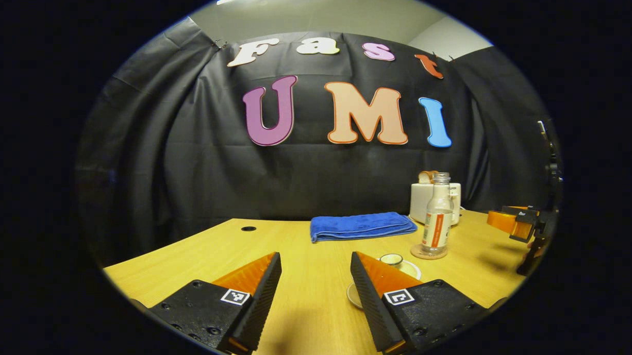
Operator: What's the length of the vector from the folded blue towel at x=362, y=226 to the round coaster at x=428, y=252? Answer in a sentence.
Robot: It's about 24.9 centimetres.
Operator: Is the folded blue towel at x=362, y=226 in excess of 28 centimetres from the lens?
Robot: yes
Operator: Can you tell how far point x=439, y=116 is from the camera? Answer in a sentence.
Robot: I'd estimate 59.0 centimetres.
Operator: Which lies at the greater depth: the round coaster at x=428, y=252 or point x=191, y=94? Tell me briefly.
Robot: Farther: point x=191, y=94
